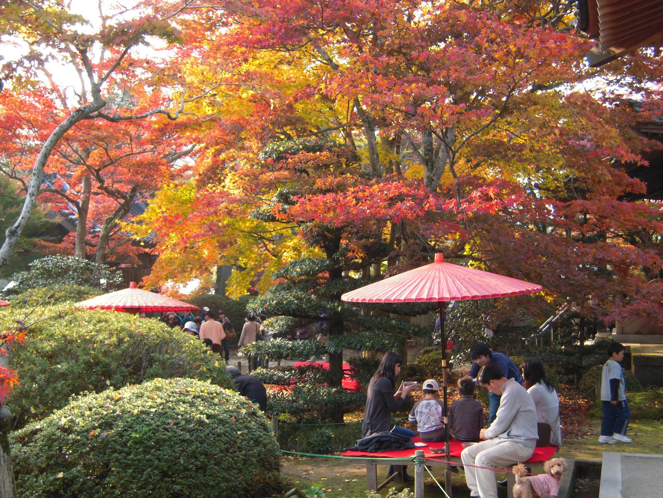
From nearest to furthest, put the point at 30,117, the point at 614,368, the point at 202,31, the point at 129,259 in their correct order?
1. the point at 614,368
2. the point at 202,31
3. the point at 30,117
4. the point at 129,259

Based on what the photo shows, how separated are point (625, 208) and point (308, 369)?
5.42 metres

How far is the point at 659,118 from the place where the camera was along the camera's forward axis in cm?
942

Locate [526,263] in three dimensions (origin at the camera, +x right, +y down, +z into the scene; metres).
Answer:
(2.65, 0.20, 8.34)

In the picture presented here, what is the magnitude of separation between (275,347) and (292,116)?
5.13 m

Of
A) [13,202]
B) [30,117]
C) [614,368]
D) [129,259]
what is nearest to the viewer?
[614,368]

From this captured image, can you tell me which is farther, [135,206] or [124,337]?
[135,206]

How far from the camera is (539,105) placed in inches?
363

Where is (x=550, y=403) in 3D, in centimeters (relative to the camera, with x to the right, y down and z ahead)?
(246, 173, 687)

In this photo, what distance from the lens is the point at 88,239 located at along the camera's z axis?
923 inches

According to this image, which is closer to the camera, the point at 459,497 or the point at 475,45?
the point at 459,497

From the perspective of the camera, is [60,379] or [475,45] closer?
[60,379]

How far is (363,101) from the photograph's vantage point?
961cm

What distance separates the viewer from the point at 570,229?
34.0 feet

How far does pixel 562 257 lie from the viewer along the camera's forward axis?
27.8 feet

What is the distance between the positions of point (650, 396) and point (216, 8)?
33.9 feet

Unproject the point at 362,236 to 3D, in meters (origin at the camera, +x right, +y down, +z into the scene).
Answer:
(0.49, -0.20, 9.77)

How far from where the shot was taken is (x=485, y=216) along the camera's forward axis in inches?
352

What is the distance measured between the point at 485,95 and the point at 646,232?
6843 mm

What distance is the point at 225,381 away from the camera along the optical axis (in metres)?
7.11

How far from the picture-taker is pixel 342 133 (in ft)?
45.1

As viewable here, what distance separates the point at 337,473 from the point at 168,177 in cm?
1196

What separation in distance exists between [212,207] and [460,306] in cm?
563
